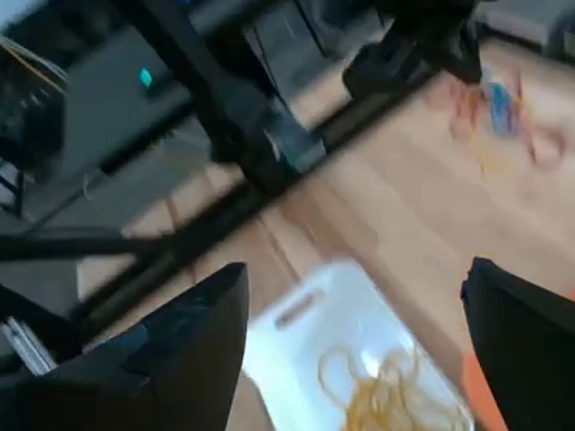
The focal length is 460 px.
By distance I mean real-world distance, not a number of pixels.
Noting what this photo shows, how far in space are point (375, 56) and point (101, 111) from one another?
86.8 centimetres

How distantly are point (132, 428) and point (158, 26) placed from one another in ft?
1.598

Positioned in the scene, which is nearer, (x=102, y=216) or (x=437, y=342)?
(x=437, y=342)

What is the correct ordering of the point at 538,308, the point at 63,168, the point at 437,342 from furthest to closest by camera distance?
the point at 63,168, the point at 437,342, the point at 538,308

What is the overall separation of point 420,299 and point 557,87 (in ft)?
1.037

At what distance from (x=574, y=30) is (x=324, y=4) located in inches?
96.48

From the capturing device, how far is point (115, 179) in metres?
2.900

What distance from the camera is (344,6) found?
2681mm

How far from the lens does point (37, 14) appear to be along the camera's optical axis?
9.297ft

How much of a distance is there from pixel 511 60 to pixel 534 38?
0.122 feet

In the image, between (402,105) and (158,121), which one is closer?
(402,105)

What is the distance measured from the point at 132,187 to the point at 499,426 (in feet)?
8.691

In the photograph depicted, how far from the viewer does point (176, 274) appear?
665mm

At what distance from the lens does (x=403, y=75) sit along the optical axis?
31.6 centimetres

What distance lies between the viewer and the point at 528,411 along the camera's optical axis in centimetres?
7.7

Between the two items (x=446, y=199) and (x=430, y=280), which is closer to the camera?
(x=430, y=280)

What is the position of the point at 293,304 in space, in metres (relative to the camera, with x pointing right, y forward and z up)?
(0.006, 0.438, -0.083)

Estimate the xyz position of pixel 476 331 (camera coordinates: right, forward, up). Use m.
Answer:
(0.040, 0.096, -0.025)

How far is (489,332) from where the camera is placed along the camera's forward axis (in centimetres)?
9.0

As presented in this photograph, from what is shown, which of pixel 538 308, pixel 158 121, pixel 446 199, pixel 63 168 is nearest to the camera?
pixel 538 308

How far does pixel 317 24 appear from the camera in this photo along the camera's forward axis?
110.61 inches

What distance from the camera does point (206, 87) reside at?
0.523m

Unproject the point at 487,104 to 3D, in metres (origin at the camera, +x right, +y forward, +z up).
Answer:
(0.257, 0.569, 0.143)
